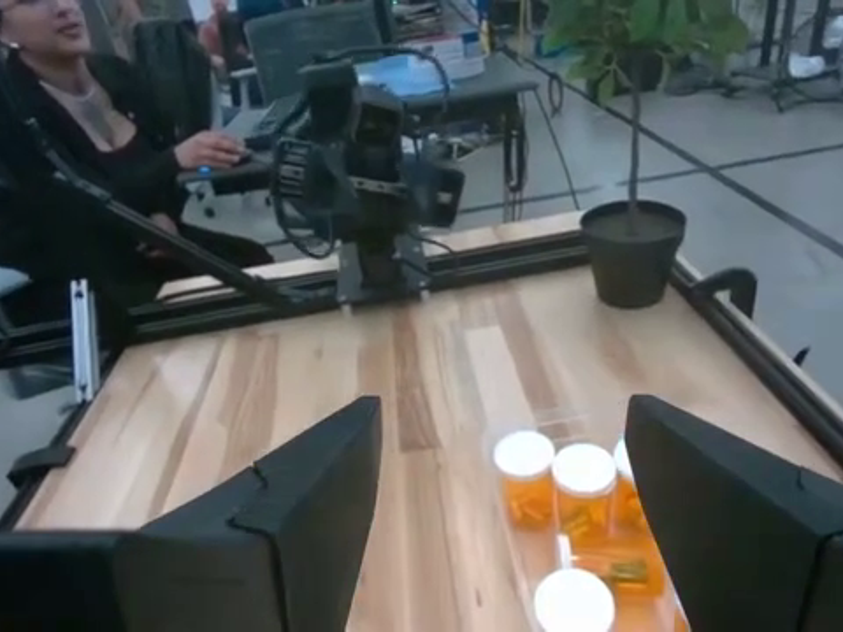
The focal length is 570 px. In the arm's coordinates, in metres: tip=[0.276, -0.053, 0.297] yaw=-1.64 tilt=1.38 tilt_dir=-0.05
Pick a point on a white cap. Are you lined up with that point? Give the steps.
White cap: at (573, 603)
Where the gripper would land, going straight down: below the picture
Error right in the picture: about 0.038 m
Error up in the picture: about 0.108 m
Picture right, in the arm's axes = (cos(yaw), sin(yaw)) = (cos(-1.64), sin(-1.64)) = (-0.069, -0.998)
Picture up, in the arm's axes = (-sin(yaw), cos(yaw)) = (0.998, -0.069)
Move = error right * picture right + error up * picture up = 0.038 * (-0.069, -0.998) + 0.108 * (0.998, -0.069) = (0.105, -0.045) m
New position = tip + move = (0.276, -0.053) + (0.105, -0.045) = (0.381, -0.098) m
Length of the move = sqrt(0.105^2 + (-0.045)^2) = 0.114 m
Lined up (within 0.02 m)? 0.114 >= 0.02, so no
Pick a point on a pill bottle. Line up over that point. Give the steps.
Pill bottle: at (525, 448)
Where the gripper would land, going straight down: below the picture
Error right in the picture: about 0.024 m
Error up in the picture: about 0.232 m
Picture right, in the arm's axes = (cos(yaw), sin(yaw)) = (cos(-1.64), sin(-1.64)) = (-0.069, -0.998)
Picture up, in the arm's axes = (-sin(yaw), cos(yaw)) = (0.998, -0.069)
Move = error right * picture right + error up * picture up = 0.024 * (-0.069, -0.998) + 0.232 * (0.998, -0.069) = (0.230, -0.040) m
New position = tip + move = (0.276, -0.053) + (0.230, -0.040) = (0.506, -0.093) m
Length of the move = sqrt(0.230^2 + (-0.040)^2) = 0.233 m
Lined up to begin with (within 0.02 m)? 0.233 >= 0.02, so no
